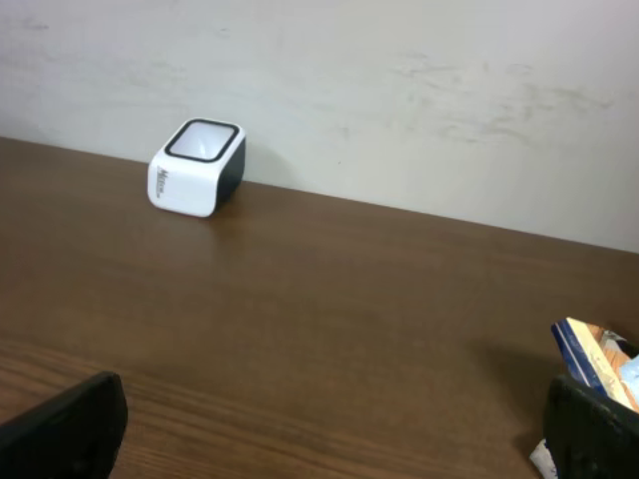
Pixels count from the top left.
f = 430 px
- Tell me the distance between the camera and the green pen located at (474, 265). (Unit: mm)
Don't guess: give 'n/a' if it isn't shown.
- n/a
